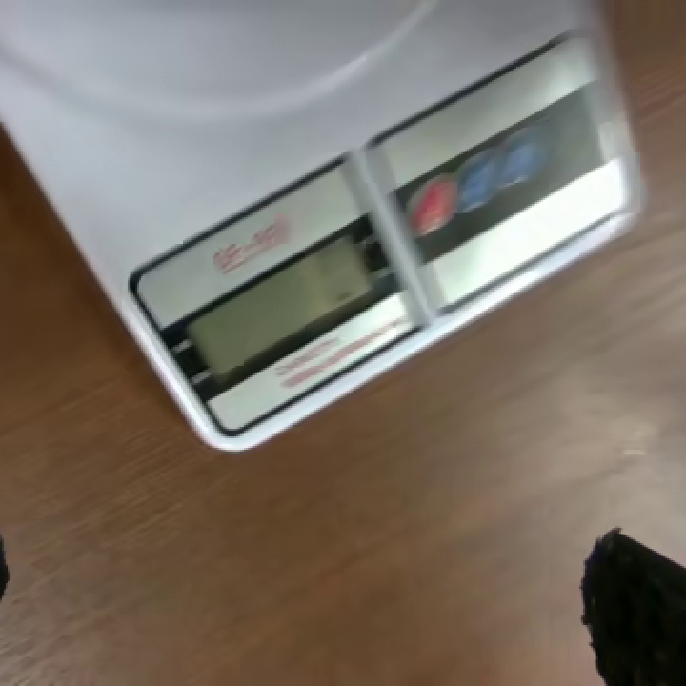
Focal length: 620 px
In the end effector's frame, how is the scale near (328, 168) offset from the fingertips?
Right: 0.7 cm; up: 4.1 cm; forward: 9.9 cm
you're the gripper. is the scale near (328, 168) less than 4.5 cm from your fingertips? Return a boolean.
False
